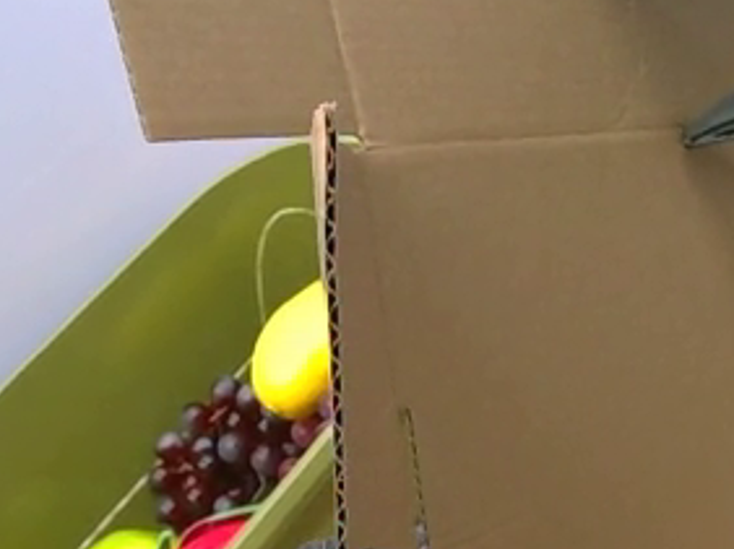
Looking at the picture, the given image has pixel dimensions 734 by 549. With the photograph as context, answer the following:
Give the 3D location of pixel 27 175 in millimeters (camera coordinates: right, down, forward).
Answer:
(-200, -57, 618)

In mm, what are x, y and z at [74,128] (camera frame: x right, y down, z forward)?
(-176, -86, 635)

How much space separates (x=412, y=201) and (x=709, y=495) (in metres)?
0.147

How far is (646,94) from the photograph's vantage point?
294 mm

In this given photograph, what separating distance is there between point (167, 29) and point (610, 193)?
5.28 inches

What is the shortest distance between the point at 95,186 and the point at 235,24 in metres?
0.458

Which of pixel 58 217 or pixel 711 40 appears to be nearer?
pixel 711 40

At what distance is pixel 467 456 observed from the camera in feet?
0.793

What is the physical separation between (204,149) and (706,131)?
1.449 feet

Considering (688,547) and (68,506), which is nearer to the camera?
(688,547)

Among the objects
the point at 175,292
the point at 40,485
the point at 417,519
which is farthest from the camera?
the point at 175,292

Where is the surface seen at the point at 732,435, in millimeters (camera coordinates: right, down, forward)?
(117, 51, 316)

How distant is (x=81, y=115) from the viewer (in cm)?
63.7

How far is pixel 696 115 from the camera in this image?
310 millimetres

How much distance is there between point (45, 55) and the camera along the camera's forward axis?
2.035 feet

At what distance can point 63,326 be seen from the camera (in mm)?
609

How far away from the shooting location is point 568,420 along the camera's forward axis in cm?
26.6

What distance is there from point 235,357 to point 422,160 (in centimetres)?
46.5

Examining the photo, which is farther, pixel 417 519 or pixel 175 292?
pixel 175 292

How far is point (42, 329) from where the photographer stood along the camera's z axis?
632 millimetres

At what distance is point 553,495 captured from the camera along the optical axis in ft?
0.855

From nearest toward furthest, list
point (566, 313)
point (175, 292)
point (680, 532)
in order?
point (566, 313)
point (680, 532)
point (175, 292)

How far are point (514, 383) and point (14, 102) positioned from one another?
44.9cm
